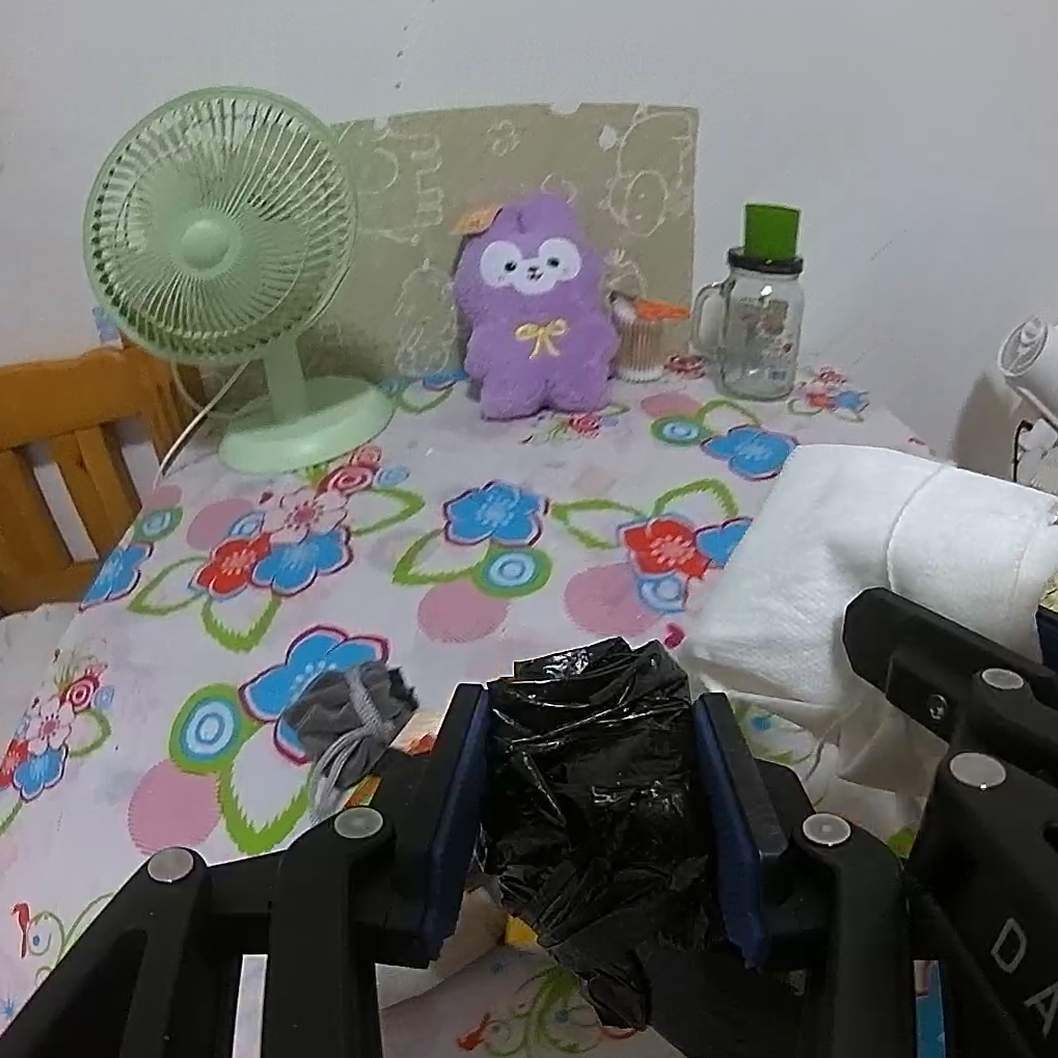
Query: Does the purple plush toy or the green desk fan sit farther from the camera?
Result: The purple plush toy.
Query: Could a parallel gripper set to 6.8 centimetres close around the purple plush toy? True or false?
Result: False.
